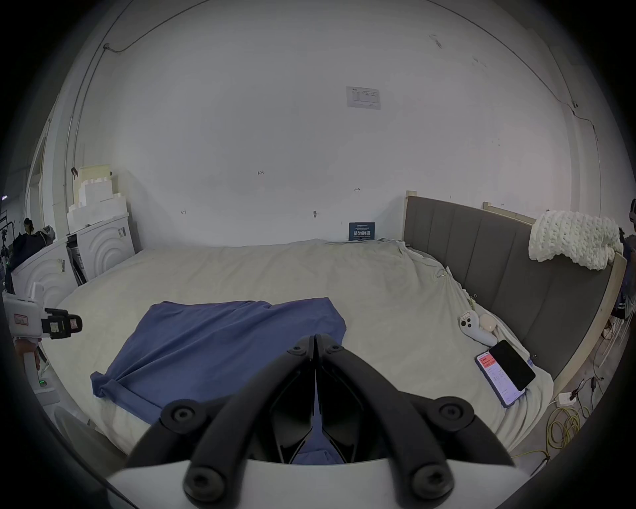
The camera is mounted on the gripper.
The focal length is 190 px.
- How far from the camera would you say the surface at (x=242, y=209) is?
- About 117.6cm
- Going by depth from the camera, is the surface at (x=317, y=193) the nearer one relative to the surface at (x=417, y=283)?
- No
- Estimate the real-world distance between the surface at (x=168, y=183) and the surface at (x=416, y=304).
- About 171.0cm
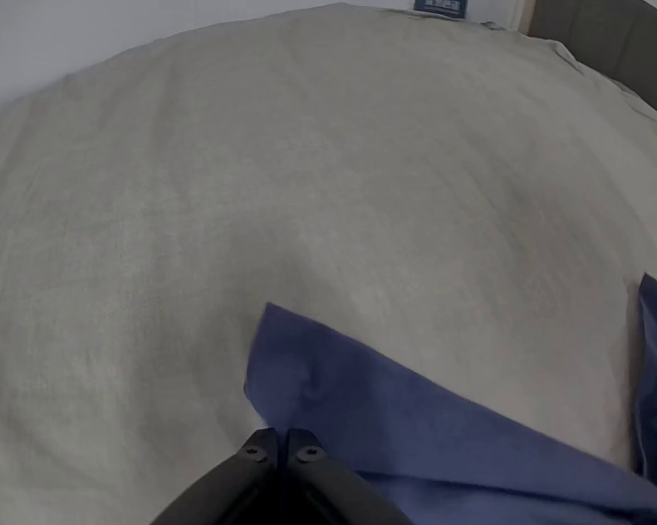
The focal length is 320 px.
- How far from the camera would you say the surface at (x=529, y=115) is?
- About 28.3cm
- Going by depth from the camera, is the surface at (x=187, y=267) the nearer one relative to the surface at (x=49, y=157)?
- Yes
- Estimate the real-world distance between the surface at (x=294, y=397) and the surface at (x=171, y=291).
- About 7.8cm
